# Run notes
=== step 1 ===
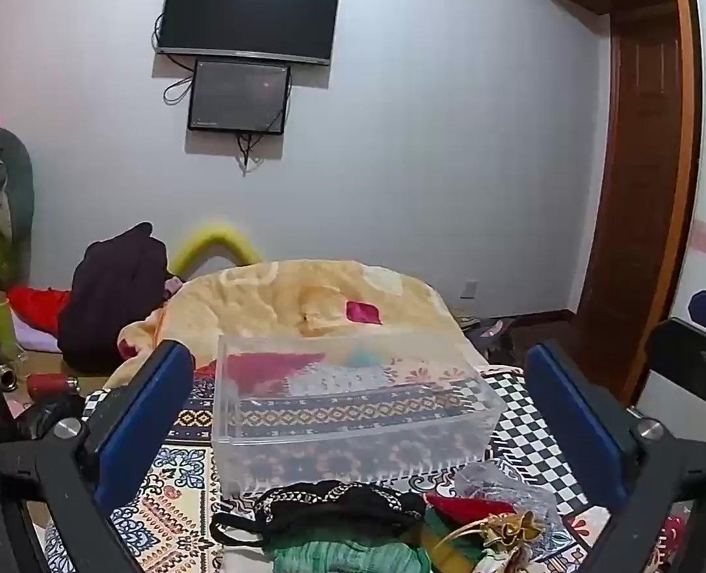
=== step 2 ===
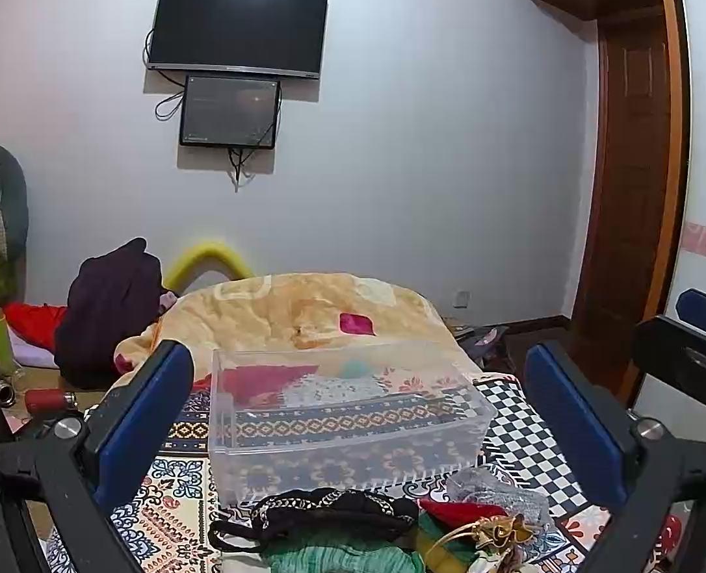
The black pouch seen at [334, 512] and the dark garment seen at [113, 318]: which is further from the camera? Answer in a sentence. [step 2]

The dark garment sits farther back.

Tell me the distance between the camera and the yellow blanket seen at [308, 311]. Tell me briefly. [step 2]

Maybe 3.1 ft.

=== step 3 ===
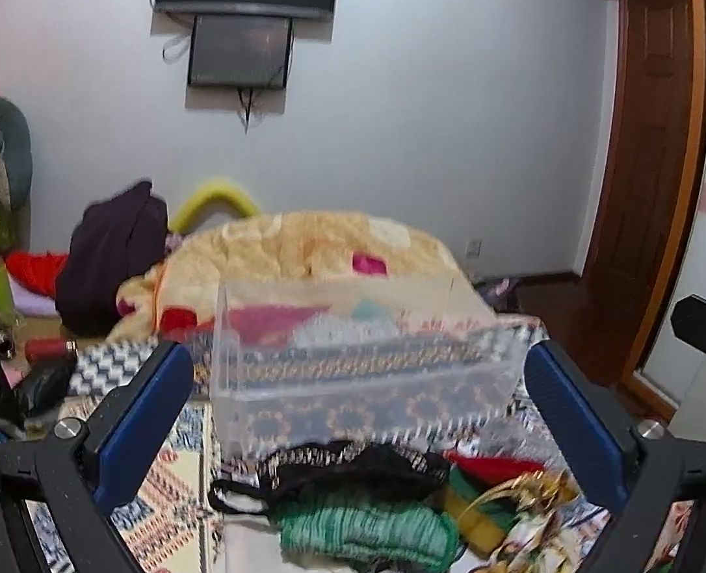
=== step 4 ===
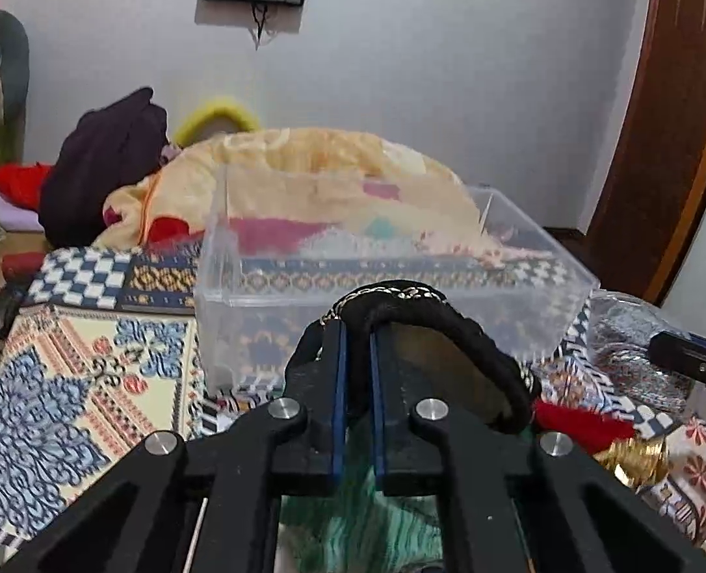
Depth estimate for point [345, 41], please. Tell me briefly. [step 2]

Around 5.0 ft.

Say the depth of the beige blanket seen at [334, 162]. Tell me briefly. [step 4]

2.7 ft from the camera.

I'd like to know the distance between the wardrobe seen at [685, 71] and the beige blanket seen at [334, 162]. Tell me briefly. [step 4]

Around 6.6 ft, point to point.

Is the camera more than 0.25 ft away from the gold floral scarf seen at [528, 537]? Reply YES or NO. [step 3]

YES

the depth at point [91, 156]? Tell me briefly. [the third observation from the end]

Around 4.4 ft.

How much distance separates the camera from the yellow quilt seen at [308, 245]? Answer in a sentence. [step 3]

It's 3.0 ft away.

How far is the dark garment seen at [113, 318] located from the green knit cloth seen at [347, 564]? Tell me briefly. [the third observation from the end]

Looks like 2.7 ft.

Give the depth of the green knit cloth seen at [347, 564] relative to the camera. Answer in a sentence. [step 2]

The green knit cloth seen at [347, 564] sits about 0.7 ft away.

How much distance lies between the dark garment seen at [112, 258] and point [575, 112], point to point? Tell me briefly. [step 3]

Roughly 7.6 ft.

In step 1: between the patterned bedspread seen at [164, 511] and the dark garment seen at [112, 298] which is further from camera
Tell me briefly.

Farther: the dark garment

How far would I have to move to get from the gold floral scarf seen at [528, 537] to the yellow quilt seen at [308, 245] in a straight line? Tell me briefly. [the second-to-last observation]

Estimated: 2.6 ft.

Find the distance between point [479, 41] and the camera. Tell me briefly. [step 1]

Close to 5.4 ft.

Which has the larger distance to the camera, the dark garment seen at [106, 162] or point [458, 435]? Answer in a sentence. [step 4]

That would be the dark garment seen at [106, 162].

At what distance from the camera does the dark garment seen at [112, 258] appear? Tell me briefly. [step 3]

2.6 ft.

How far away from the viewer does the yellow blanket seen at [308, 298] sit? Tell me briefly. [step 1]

About 3.1 ft.

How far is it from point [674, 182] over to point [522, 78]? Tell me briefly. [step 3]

About 3.3 ft apart.

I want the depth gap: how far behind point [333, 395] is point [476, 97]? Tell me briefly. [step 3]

4.7 ft, approximately.

